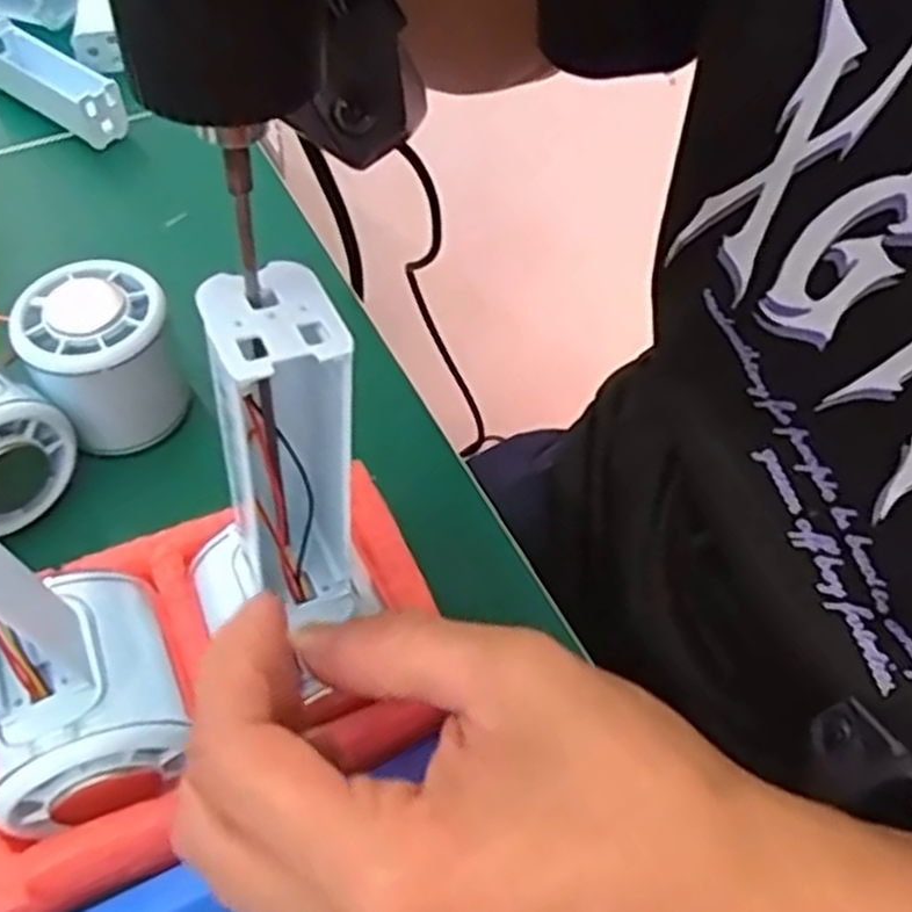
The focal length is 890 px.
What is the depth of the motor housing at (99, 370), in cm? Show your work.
Endpoints: (75, 262), (126, 456)
True size ≈ 7.9 cm
Apparent size = √((126 − 75)² + (456 − 262)²) = 201 px
Depth = focal length × true size ÷ apparent size = 890 × 7.9 ÷ 201 = 35.0 cm
